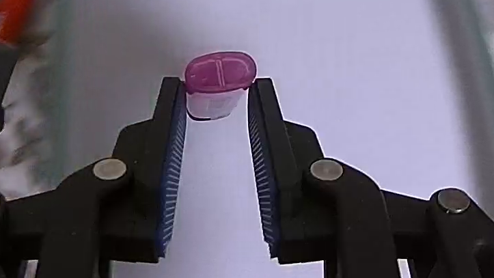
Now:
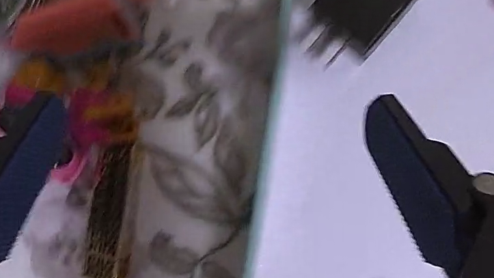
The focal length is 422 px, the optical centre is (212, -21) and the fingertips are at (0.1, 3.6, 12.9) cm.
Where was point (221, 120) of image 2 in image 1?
[46, 161]
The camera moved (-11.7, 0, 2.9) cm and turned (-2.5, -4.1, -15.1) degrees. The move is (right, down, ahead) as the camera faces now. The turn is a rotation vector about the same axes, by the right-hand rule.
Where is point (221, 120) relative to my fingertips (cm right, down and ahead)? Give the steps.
Same point in image 1: (46, 161)
Lens distortion: too large to triangulate
Estimated depth: about 21.5 cm
Right of the camera: about 0.5 cm
Down from the camera: about 7.5 cm
Offset = (right, down, depth) - fingertips = (0.5, 7.5, 21.5) - (0.1, 3.6, 12.9) = (0.4, 3.9, 8.6) cm
Would the fingertips close on that exact spot? no
